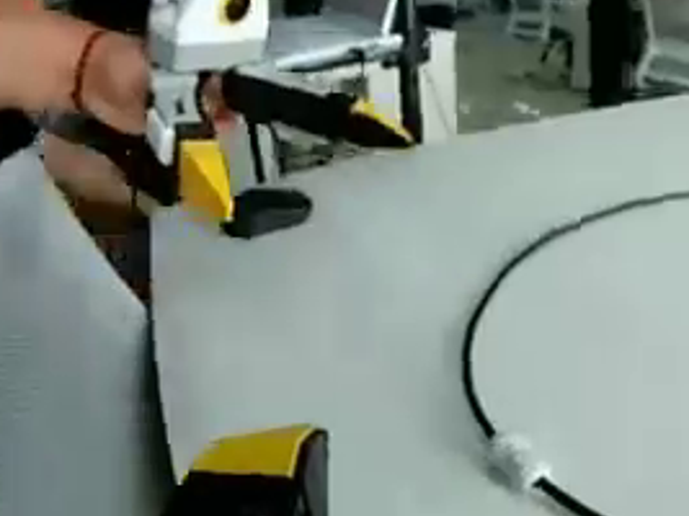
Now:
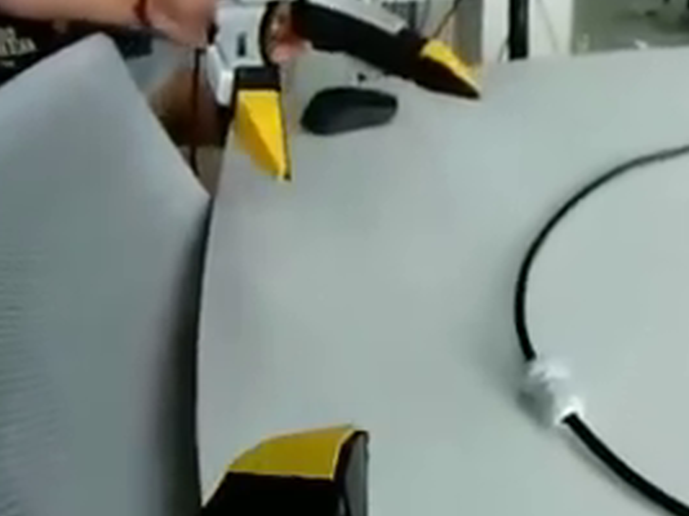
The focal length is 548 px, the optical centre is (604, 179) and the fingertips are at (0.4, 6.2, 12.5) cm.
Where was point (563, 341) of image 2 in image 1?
[519, 412]
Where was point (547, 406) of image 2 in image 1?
[516, 474]
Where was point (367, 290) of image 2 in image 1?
[321, 380]
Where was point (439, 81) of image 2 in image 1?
[374, 137]
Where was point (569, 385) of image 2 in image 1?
[534, 454]
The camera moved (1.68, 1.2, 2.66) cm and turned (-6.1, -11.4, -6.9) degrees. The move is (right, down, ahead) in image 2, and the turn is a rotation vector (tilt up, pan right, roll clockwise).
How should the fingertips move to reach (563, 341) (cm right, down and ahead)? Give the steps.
Same point in image 1: (519, 412)
Lens distortion: too large to triangulate
Depth by eye ≈ 27.3 cm
Right of the camera ≈ -2.1 cm
Down from the camera ≈ 8.4 cm
From the fingertips = (right, down, depth) - fingertips = (-2.1, 8.4, 27.3) - (0.4, 6.2, 12.5) = (-2.5, 2.2, 14.8) cm
Would the fingertips close on that exact spot? no
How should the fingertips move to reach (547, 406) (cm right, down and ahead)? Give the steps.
Same point in image 1: (516, 474)
Lens distortion: too large to triangulate
Depth by eye ≈ 22.8 cm
Right of the camera ≈ -2.5 cm
Down from the camera ≈ 10.1 cm
From the fingertips = (right, down, depth) - fingertips = (-2.5, 10.1, 22.8) - (0.4, 6.2, 12.5) = (-2.9, 3.9, 10.3) cm
Would the fingertips close on that exact spot? no
